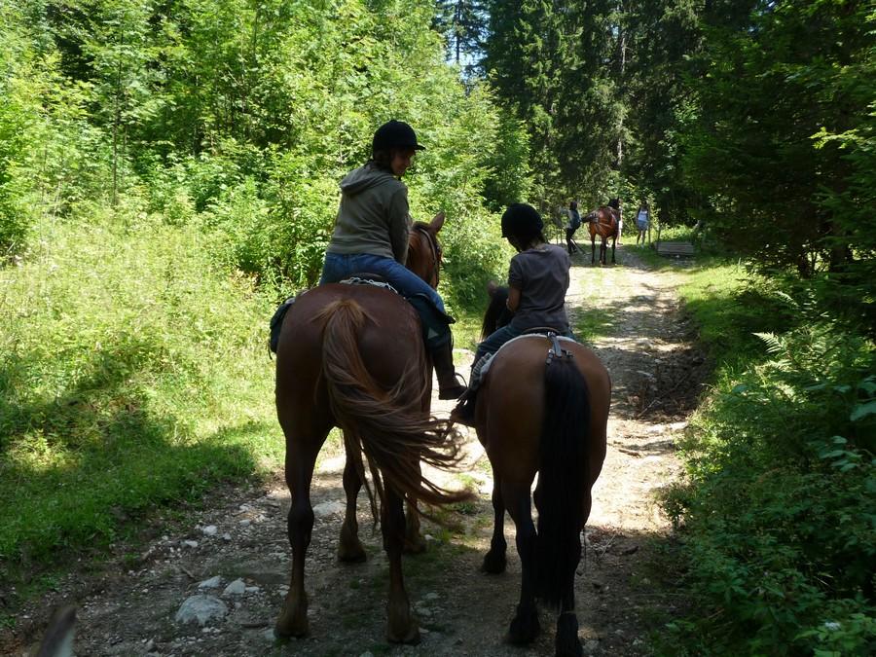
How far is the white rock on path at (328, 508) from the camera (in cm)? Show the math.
Edge pixels: (314, 513), (344, 504)
Actual size ≈ 30.8 cm
Size in pixels = √((344 - 314)² + (513 - 504)²) = 31 px
Focal length ≈ 630 px
Distance = focal length × actual size / size in pixels = 630 × 30.8 / 31 = 625.9 cm
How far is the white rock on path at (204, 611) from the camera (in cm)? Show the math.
Edge pixels: (179, 607), (228, 612)
Actual size ≈ 33.7 cm
Size in pixels = √((228 - 179)² + (612 - 607)²) = 49 px
Distance = focal length × actual size / size in pixels = 630 × 33.7 / 49 = 433.3 cm
